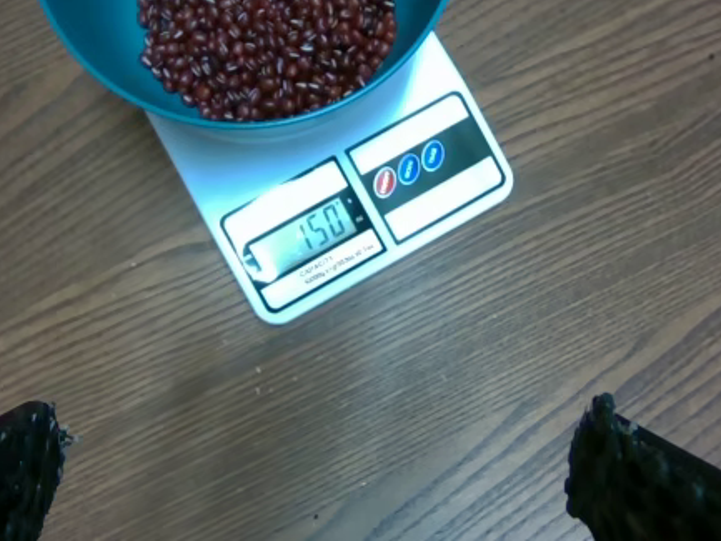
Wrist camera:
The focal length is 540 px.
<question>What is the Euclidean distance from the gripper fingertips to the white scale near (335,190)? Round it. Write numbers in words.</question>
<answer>nineteen centimetres</answer>
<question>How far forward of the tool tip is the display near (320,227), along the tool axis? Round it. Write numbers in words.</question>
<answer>eighteen centimetres</answer>
